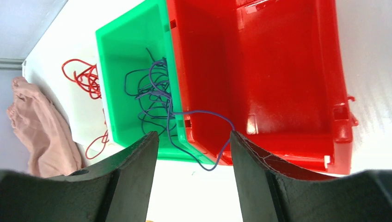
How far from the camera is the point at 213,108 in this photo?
20.4 centimetres

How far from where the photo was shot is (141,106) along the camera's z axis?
0.280 meters

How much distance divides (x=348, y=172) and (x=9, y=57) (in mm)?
875

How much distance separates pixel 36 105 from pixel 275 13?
63.9 cm

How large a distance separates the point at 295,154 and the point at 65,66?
1.120 ft

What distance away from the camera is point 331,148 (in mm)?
157

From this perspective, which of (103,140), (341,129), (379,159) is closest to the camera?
(341,129)

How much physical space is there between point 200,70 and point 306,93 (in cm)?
10.5

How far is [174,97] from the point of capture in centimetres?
18.6

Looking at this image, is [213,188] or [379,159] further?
[213,188]

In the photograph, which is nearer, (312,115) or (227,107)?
(312,115)

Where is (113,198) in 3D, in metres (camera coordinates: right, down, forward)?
(-0.028, 0.030, 0.069)

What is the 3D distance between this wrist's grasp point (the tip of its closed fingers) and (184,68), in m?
0.060

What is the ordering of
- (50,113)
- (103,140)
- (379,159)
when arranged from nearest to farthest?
(379,159)
(103,140)
(50,113)

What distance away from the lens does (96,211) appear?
6.0 centimetres

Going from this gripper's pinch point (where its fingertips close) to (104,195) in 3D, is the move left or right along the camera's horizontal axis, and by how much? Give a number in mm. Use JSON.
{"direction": "left", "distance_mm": 27}

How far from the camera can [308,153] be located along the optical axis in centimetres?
16.1

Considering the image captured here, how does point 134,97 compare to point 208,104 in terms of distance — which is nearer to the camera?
point 208,104

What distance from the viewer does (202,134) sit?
18.8cm

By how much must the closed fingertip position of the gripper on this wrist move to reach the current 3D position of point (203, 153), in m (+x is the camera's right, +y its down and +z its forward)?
(0.010, 0.024, 0.048)

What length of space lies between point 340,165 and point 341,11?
0.129m

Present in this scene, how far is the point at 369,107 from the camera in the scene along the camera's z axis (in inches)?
6.57

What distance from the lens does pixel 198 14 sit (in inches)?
7.62

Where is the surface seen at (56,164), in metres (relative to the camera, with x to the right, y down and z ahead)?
(-0.381, 0.145, 0.546)

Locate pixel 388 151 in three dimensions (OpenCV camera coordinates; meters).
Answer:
(0.160, 0.033, 0.164)

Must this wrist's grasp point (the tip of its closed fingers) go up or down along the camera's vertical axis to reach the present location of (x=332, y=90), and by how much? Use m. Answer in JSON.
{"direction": "up", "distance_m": 0.029}

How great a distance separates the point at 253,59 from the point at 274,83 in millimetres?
34
